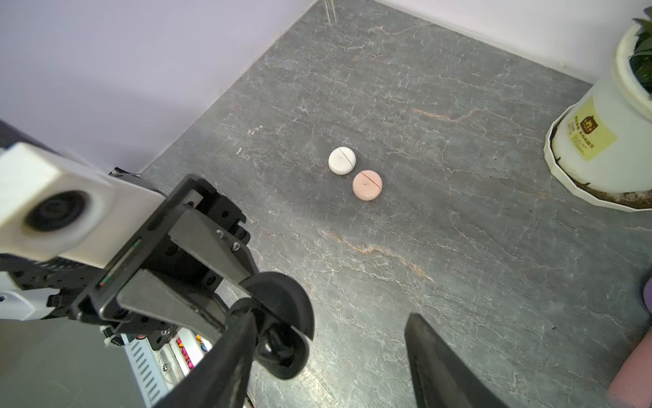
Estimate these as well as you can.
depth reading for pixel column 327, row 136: 457 millimetres
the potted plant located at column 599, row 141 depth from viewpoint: 274 millimetres
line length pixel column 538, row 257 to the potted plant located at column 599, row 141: 150 millimetres
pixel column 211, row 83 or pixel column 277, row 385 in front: Pixel column 277, row 385
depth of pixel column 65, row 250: 97 millimetres
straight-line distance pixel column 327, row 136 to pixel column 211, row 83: 349 millimetres
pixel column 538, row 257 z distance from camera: 311 millimetres
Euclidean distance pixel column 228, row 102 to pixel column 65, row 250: 535 millimetres
